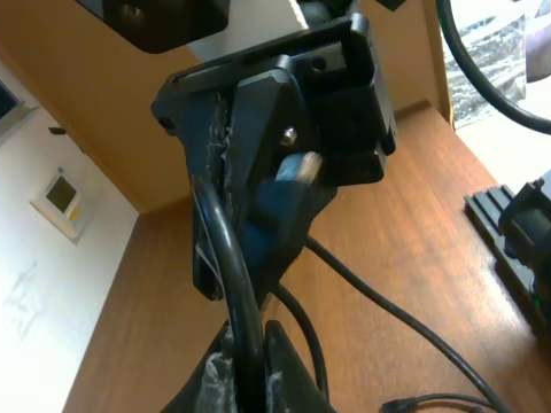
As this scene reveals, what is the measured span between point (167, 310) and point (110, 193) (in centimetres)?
41.3

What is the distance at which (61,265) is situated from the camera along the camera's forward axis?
741 millimetres

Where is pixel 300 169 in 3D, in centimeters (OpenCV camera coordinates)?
(1.0, -1.5, 15.5)

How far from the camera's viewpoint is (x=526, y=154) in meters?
1.675

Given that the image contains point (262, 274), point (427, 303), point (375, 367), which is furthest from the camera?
point (427, 303)

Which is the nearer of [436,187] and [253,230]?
[253,230]

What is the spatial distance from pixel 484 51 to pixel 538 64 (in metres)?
0.428

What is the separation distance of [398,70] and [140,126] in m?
0.609

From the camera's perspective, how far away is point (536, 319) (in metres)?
0.435

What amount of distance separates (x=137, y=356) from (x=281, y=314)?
0.284 metres

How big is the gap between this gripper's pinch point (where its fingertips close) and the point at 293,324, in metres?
0.496

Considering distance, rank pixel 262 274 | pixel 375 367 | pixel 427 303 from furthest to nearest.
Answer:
pixel 427 303
pixel 375 367
pixel 262 274

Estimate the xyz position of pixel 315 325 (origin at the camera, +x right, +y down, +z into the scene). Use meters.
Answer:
(0.058, 0.175, 0.551)

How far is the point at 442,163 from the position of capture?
0.684 meters

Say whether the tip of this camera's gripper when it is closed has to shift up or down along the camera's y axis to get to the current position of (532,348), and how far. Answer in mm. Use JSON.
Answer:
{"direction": "down", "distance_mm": 121}

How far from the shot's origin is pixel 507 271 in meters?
0.483

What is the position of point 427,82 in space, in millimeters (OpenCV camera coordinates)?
(335, -275, 835)

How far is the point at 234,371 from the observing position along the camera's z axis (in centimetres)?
6.9

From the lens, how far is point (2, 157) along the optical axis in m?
0.700

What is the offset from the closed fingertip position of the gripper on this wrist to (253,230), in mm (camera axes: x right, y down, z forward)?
(-4, -25, 49)

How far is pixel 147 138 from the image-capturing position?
910 millimetres

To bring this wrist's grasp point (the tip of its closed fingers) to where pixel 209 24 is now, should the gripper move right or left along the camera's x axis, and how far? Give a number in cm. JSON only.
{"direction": "left", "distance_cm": 2.2}

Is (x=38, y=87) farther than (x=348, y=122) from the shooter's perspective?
Yes

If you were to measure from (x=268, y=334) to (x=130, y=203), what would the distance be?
1.033 metres

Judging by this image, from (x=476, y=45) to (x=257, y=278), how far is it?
215.6 cm

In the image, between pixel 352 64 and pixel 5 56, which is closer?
pixel 352 64

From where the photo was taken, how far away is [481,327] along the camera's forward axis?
0.453 metres
